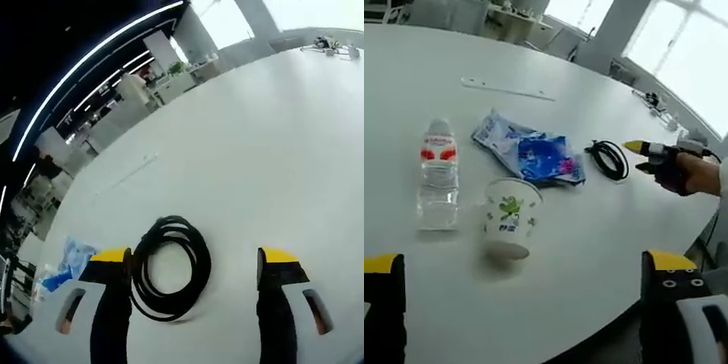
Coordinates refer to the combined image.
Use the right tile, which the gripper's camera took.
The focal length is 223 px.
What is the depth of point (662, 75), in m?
2.20
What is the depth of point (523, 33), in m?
3.21
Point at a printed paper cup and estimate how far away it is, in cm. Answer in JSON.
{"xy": [511, 216], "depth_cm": 23.3}
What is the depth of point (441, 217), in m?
0.24
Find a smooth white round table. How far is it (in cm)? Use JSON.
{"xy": [369, 87], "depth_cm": 38.2}
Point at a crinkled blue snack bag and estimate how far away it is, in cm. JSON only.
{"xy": [527, 150], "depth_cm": 36.5}
